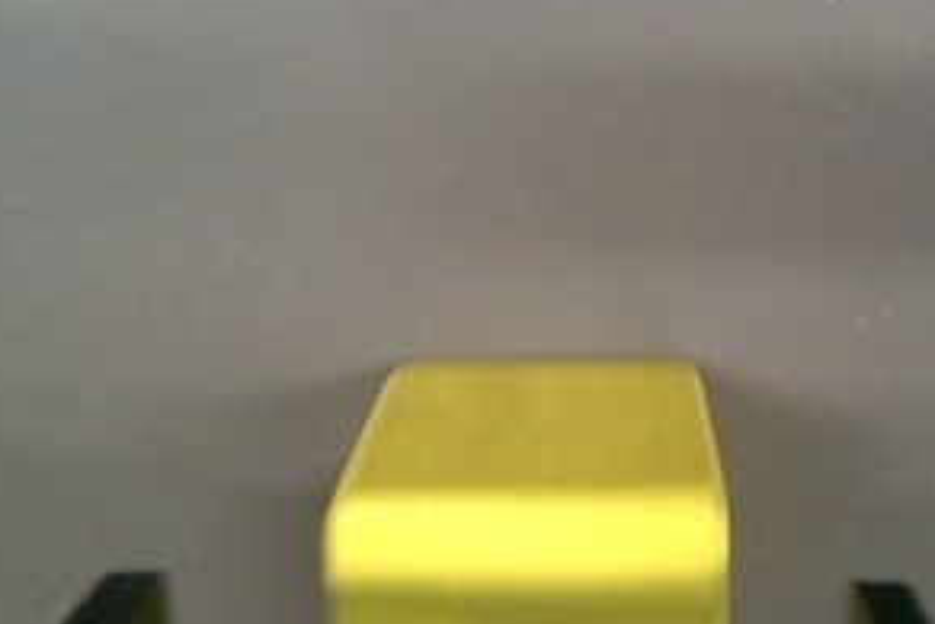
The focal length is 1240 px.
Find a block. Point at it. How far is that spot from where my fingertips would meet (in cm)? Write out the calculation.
Where the fingertips would meet: pixel (518, 619), depth ≈ 16.4 cm
Block: pixel (533, 600), depth ≈ 15.4 cm
Forward = object depth - fingertip depth = 15.4 - 16.4 = -1.0 cm
Right of the fingertips ≈ 0.2 cm
Down from the fingertips ≈ -0.6 cm
Straight-line distance = sqrt(forward^2 + right^2 + down^2) = sqrt((-1.0)^2 + 0.2^2 + (-0.6)^2) = 1.2 cm
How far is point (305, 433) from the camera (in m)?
0.203
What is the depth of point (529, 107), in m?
0.193
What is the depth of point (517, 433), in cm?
17.6
